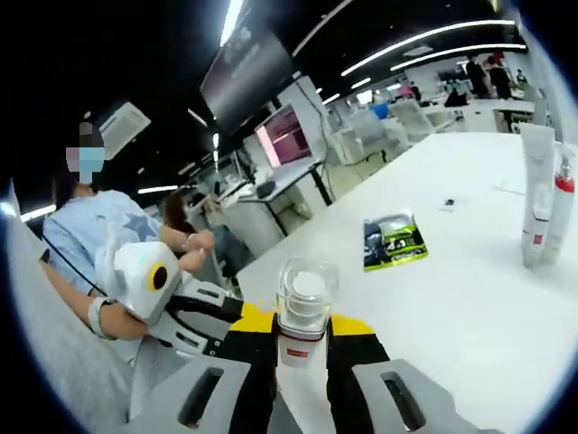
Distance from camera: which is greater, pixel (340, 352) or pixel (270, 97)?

Pixel (270, 97).

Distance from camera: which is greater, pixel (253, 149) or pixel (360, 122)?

Pixel (253, 149).

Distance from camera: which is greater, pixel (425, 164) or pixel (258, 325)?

Pixel (425, 164).

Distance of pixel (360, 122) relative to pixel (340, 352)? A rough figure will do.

Approx. 287 centimetres.

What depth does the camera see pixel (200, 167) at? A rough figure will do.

Approx. 405 centimetres.

